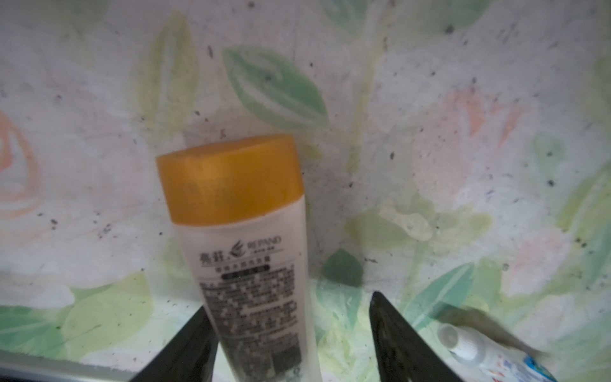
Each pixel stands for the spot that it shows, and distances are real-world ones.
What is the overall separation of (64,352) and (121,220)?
8.3cm

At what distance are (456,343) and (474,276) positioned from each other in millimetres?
31

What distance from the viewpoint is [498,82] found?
0.074 meters

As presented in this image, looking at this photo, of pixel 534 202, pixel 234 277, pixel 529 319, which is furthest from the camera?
pixel 529 319

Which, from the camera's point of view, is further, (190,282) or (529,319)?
(529,319)

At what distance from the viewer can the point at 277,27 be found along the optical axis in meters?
0.064

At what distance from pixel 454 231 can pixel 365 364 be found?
9.0 centimetres

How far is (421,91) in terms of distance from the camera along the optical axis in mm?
74

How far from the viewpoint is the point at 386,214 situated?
9.0cm

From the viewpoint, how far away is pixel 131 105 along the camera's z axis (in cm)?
6.9

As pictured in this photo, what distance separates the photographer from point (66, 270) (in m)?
0.089

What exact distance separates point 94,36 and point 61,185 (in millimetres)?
50

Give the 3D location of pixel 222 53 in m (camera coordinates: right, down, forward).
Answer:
(-0.023, -0.038, 0.066)

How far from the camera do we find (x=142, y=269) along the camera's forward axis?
91mm

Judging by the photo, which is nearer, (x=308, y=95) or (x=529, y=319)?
(x=308, y=95)

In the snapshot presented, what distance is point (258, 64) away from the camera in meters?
0.067

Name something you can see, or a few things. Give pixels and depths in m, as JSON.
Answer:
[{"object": "white orange-capped bottle", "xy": [245, 231], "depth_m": 0.056}]

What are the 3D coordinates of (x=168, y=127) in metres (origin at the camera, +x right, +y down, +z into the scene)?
(-0.044, -0.018, 0.072)
